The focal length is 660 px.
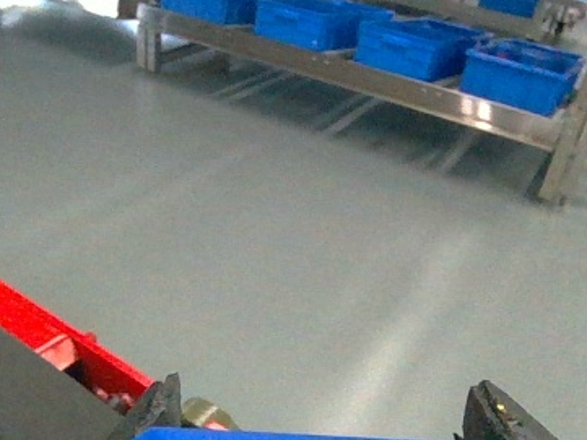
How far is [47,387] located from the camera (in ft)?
1.49

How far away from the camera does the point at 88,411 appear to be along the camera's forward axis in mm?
442

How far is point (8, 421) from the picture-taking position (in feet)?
1.39

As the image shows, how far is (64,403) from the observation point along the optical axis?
1.460 ft

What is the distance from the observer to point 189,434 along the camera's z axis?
0.07 m

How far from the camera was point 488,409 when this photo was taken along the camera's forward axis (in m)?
0.08

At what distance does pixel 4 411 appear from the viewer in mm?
430
